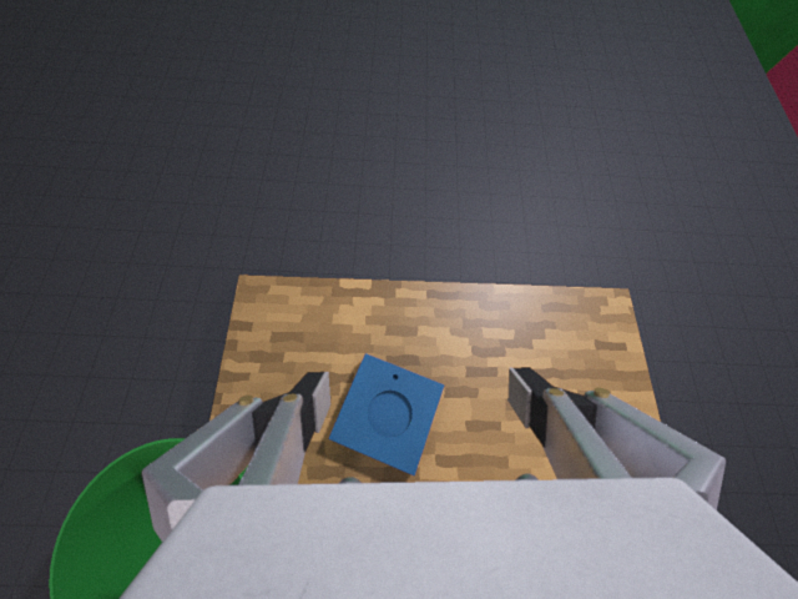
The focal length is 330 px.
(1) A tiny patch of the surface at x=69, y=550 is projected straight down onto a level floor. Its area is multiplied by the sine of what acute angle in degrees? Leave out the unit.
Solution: 3
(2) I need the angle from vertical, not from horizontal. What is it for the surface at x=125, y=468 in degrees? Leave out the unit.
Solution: 5
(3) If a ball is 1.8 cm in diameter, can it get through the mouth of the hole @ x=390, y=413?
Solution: Yes
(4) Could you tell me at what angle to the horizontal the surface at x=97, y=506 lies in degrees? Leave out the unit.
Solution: 84
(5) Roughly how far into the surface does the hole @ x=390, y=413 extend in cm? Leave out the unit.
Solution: 0.4
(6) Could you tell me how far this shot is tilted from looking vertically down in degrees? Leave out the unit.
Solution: 20
